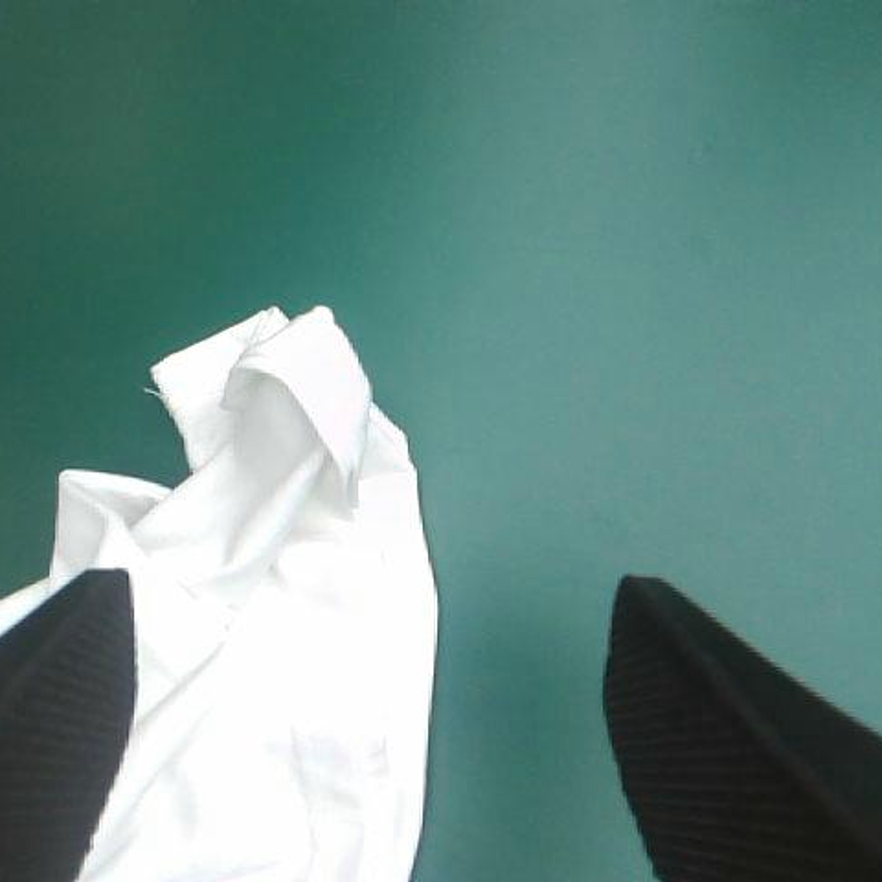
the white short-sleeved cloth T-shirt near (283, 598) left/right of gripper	Left
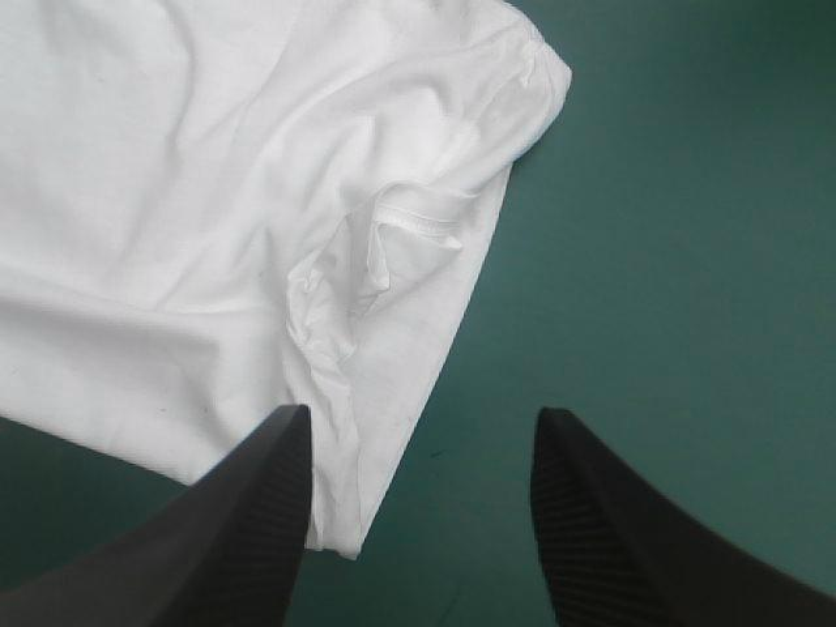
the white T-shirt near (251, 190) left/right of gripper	Left
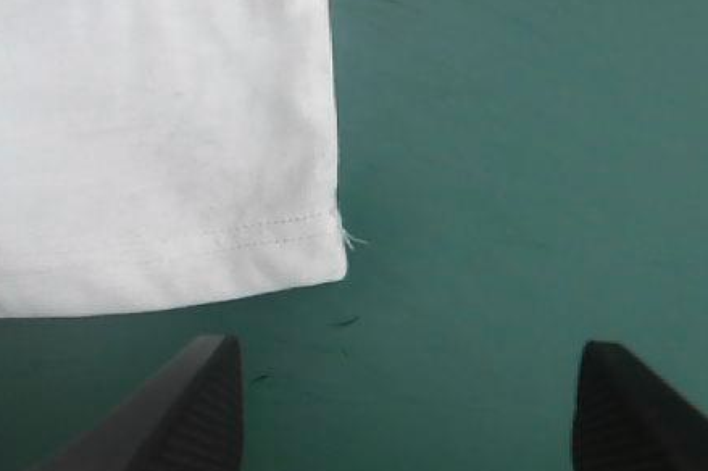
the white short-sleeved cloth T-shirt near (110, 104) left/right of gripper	Left
